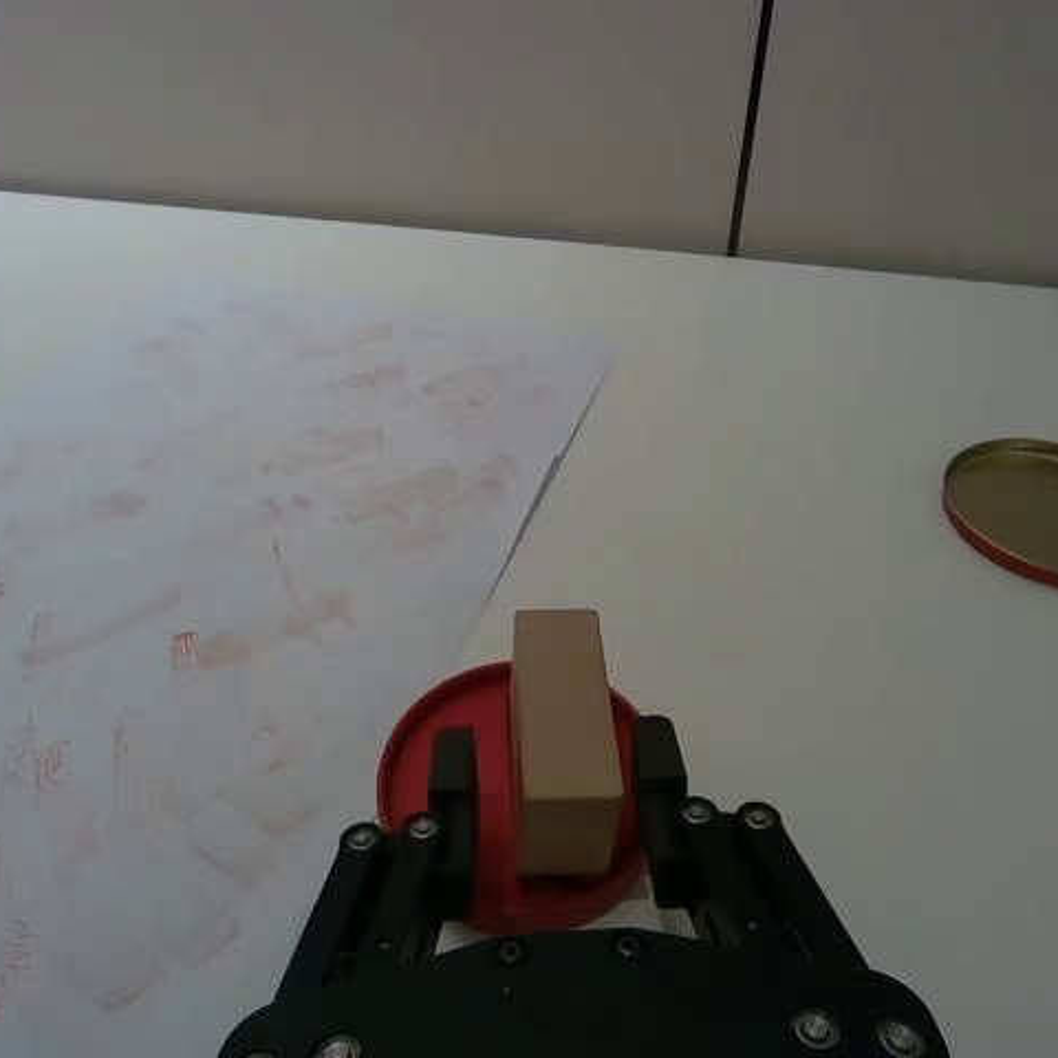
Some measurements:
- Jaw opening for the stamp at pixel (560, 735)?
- I'd say 1.9 cm.
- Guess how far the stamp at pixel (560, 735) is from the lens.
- Roughly 16.3 cm from the viewpoint.
